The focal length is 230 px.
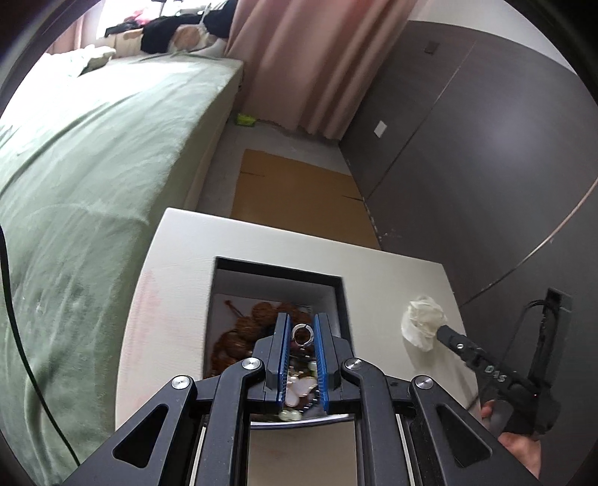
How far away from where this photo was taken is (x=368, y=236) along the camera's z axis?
1.06 meters

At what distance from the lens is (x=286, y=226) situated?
0.92 meters

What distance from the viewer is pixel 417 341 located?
0.24 meters

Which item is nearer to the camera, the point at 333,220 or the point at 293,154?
the point at 333,220

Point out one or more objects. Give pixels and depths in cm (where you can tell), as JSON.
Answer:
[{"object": "pouch", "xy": [422, 322], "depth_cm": 25.1}, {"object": "small silver ring", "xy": [301, 334]}]

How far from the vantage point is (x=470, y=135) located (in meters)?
0.57

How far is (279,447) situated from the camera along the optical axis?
0.14 metres

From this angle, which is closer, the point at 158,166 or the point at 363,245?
the point at 158,166

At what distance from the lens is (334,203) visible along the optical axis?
1.11 m

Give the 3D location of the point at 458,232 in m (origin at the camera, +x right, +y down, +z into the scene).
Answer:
(0.533, -0.091, 0.644)

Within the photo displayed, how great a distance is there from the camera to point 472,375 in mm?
245

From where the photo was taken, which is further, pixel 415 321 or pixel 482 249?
pixel 482 249

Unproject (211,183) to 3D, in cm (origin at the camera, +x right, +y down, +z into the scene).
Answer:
(-38.6, -32.9, 90.8)

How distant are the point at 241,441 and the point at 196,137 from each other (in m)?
0.53

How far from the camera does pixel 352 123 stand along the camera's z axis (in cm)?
138.5

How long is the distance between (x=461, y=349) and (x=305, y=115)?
1539mm

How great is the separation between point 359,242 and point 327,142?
95.3cm

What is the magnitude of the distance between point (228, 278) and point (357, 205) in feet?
3.65
